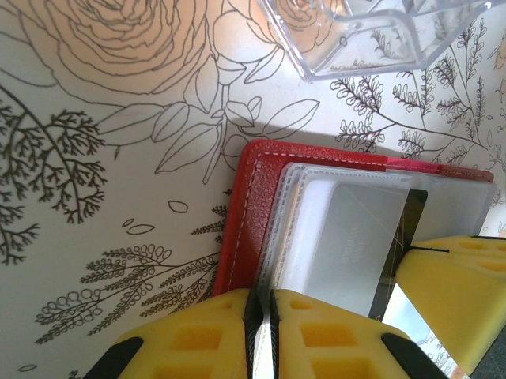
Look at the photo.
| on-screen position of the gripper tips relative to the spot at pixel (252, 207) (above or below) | below |
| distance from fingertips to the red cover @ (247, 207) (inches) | 1.3 |
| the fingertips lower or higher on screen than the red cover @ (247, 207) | lower |
